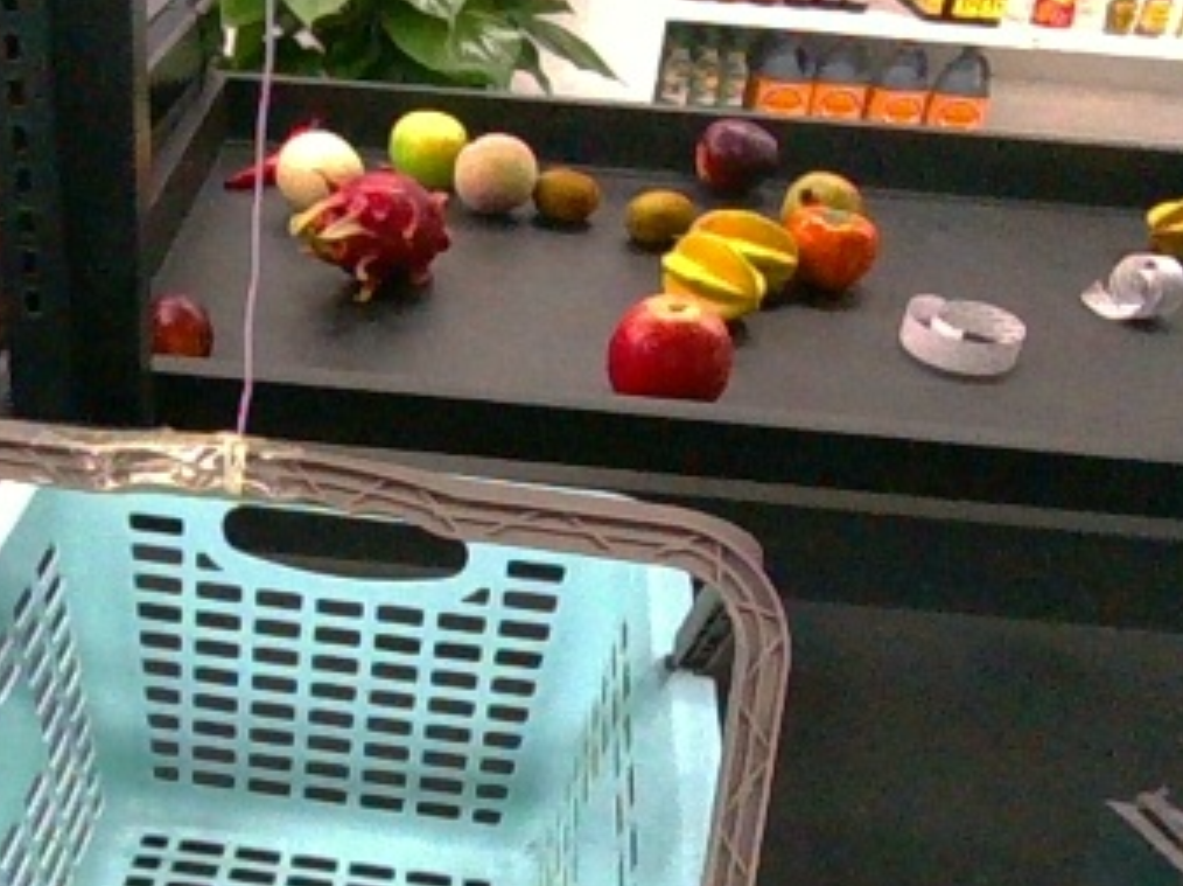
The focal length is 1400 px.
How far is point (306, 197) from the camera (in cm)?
135.5
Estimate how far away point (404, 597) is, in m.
0.64
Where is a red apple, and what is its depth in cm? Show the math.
Position in the image: (666, 344)
Edge pixels: (611, 342), (733, 351)
Apparent span = √((733 - 611)² + (351 - 342)²) = 122 px
Real span ≈ 9.4 cm
Distance from the camera = focal length · real span / apparent span = 1400 · 9.4 / 122 = 107.9 cm
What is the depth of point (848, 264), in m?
1.32
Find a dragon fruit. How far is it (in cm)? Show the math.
Position in the image: (379, 229)
Edge pixels: (344, 187), (428, 276)
Apparent span = √((428 - 344)² + (276 - 187)²) = 122 px
Real span ≈ 10.8 cm
Distance from the camera = focal length · real span / apparent span = 1400 · 10.8 / 122 = 123.9 cm
